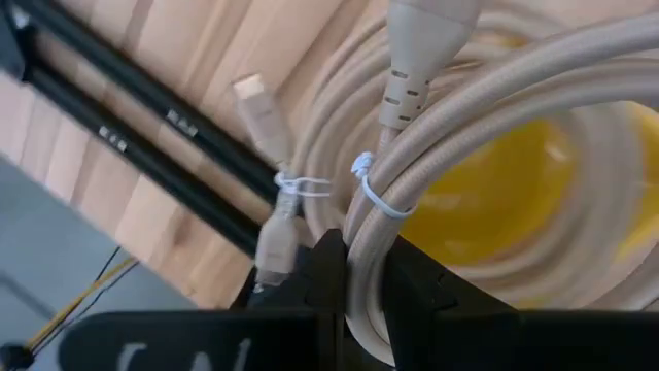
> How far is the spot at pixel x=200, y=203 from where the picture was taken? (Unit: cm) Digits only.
29.2
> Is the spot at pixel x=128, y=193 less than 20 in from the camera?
Yes
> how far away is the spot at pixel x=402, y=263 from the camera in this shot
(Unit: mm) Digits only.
81
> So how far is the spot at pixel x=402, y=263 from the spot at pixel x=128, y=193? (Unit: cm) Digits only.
32.7
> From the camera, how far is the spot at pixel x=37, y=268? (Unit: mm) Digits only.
1912
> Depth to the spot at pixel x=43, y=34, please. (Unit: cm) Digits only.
28.4
